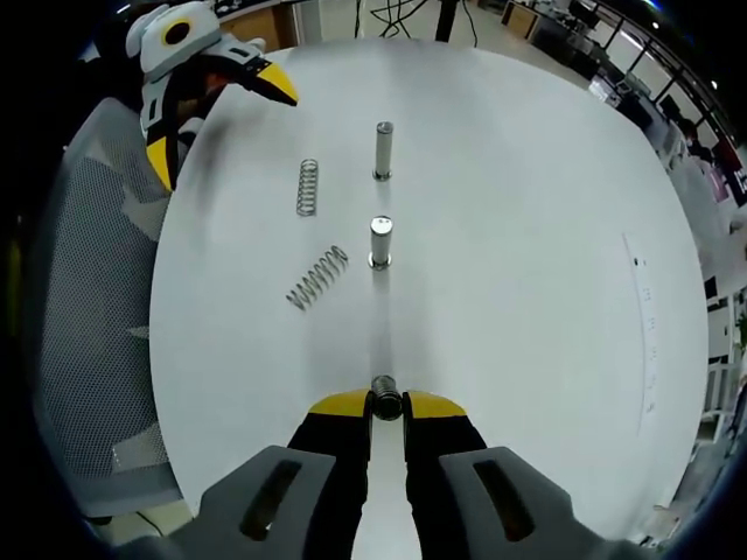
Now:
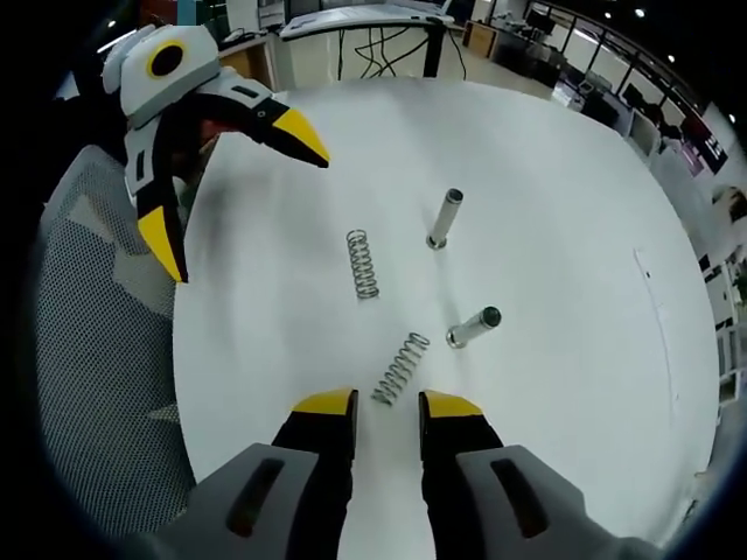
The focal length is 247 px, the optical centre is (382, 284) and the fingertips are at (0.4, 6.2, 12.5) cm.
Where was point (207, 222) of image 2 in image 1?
[206, 151]
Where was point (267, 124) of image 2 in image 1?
[253, 75]
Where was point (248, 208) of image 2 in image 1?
[241, 141]
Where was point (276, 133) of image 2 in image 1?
[259, 82]
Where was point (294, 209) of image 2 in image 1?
[273, 142]
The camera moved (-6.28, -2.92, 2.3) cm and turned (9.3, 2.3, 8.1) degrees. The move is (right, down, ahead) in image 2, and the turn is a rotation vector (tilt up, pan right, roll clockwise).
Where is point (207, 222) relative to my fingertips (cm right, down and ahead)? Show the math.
In image 1: (206, 151)
Lens distortion: too large to triangulate
Depth: about 20.3 cm
Right of the camera: about -18.1 cm
Down from the camera: about -6.4 cm
Offset = (right, down, depth) - fingertips = (-18.1, -6.4, 20.3) - (0.4, 6.2, 12.5) = (-18.5, -12.6, 7.8) cm
If I closed now, would that point be between the fingertips? no
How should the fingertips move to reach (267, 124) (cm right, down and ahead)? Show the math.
In image 1: (253, 75)
Lens distortion: too large to triangulate
Depth: about 13.1 cm
Right of the camera: about -7.9 cm
Down from the camera: about -11.1 cm
Offset = (right, down, depth) - fingertips = (-7.9, -11.1, 13.1) - (0.4, 6.2, 12.5) = (-8.3, -17.3, 0.6) cm
If I closed now, would that point be between the fingertips? no
